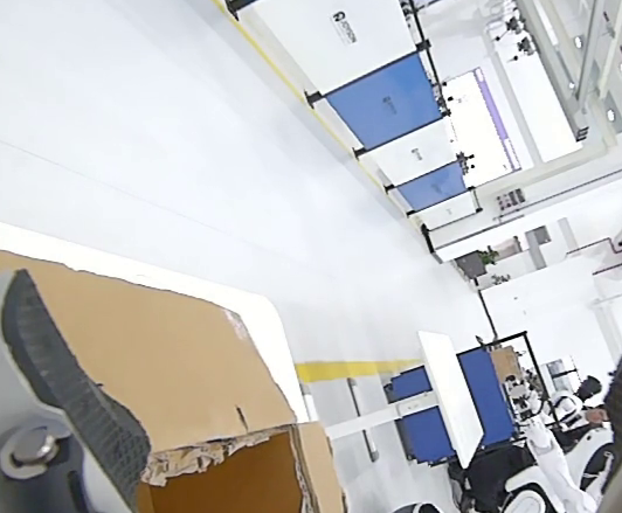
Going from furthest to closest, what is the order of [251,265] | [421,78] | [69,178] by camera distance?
[421,78]
[251,265]
[69,178]

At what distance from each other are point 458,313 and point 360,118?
10.557ft

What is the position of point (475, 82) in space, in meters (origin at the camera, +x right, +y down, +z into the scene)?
(2.196, -2.332, 7.435)

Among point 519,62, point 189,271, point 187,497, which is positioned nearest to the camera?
point 187,497

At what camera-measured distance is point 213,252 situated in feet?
7.600

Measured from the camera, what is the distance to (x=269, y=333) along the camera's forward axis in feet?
3.018

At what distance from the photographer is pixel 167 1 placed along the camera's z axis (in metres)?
2.860

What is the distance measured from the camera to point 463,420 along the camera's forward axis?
249.7 centimetres

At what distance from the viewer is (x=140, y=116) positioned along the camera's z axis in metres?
2.209

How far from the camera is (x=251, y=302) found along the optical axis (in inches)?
35.57

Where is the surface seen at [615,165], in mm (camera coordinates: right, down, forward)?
(3390, -1027, 5992)

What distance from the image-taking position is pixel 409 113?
5.372 m

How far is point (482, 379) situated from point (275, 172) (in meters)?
1.753

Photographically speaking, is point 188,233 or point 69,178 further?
point 188,233

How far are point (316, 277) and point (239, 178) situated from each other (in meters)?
0.814

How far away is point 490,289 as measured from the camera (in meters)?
7.608

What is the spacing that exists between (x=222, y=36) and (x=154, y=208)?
1757 millimetres

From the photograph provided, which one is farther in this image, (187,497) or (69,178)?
(69,178)

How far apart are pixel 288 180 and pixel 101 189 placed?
1.879 metres

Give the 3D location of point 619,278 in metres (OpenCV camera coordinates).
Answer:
(4.141, 0.288, 7.166)

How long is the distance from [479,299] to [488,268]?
1.508 feet

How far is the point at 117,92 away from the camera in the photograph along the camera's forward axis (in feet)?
6.900

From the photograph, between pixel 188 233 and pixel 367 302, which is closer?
pixel 188 233
